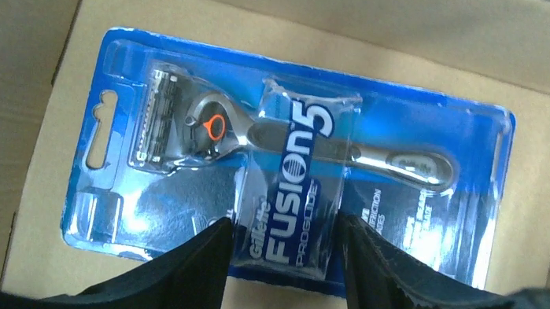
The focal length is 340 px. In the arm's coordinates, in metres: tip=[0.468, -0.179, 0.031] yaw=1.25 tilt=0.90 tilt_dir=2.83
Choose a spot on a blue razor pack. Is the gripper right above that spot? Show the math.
Blue razor pack: at (272, 143)
Where the gripper would land: (290, 221)
Gap right in the image ≈ -0.006 m
Gap up in the image ≈ 0.032 m
Image right, in the arm's axes = (cos(yaw), sin(yaw)) = (cos(1.25), sin(1.25)) = (0.315, 0.949)
Image up, in the arm's axes = (-sin(yaw), cos(yaw)) = (-0.949, 0.315)
Move = gap right × image right + gap up × image up = -0.006 × (0.315, 0.949) + 0.032 × (-0.949, 0.315) = (-0.032, 0.004) m
New position = tip + move = (0.468, -0.179) + (-0.032, 0.004) = (0.436, -0.175) m
Length of the move = √((-0.032)² + 0.004²) = 0.032 m
Lined up (within 0.02 m)? 0.032 ≥ 0.02, so no
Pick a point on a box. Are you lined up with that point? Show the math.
Box: at (501, 40)
Where the gripper would land: (290, 221)
Gap right in the image ≈ 0.083 m
Gap up in the image ≈ 0.073 m
Image right, in the arm's axes = (cos(yaw), sin(yaw)) = (cos(1.25), sin(1.25)) = (0.315, 0.949)
Image up, in the arm's axes = (-sin(yaw), cos(yaw)) = (-0.949, 0.315)
Move = gap right × image right + gap up × image up = 0.083 × (0.315, 0.949) + 0.073 × (-0.949, 0.315) = (-0.043, 0.102) m
New position = tip + move = (0.468, -0.179) + (-0.043, 0.102) = (0.425, -0.077) m
Length of the move = √((-0.043)² + 0.102²) = 0.111 m
Lined up (within 0.02 m)? 0.111 ≥ 0.02, so no
